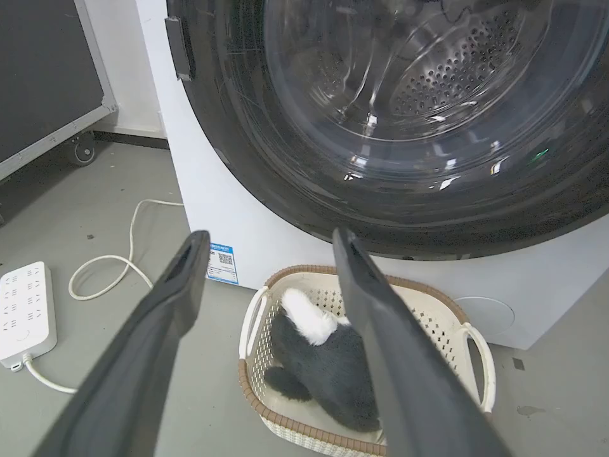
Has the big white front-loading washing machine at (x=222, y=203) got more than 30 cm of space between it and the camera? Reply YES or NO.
YES.

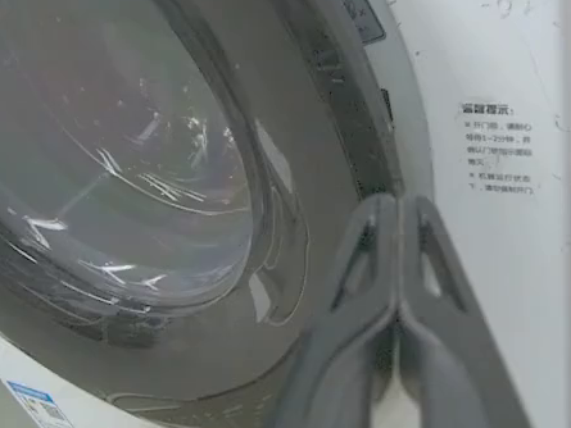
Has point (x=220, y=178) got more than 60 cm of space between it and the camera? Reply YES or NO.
NO.

